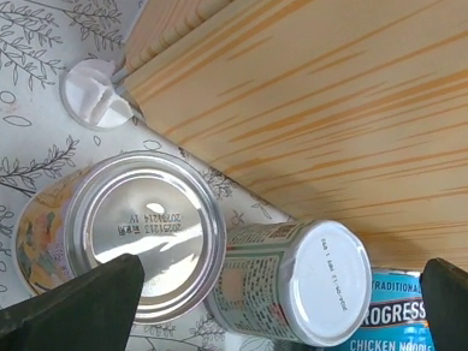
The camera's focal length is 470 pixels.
Would turning the camera left swing it toward or away from the white cap @ (326, 269)?
Answer: away from
Which way should the camera turn, right or left, for the white cap @ (326, 269) to still be visible after whatever is at the centre of the current view has left the frame?
Answer: right
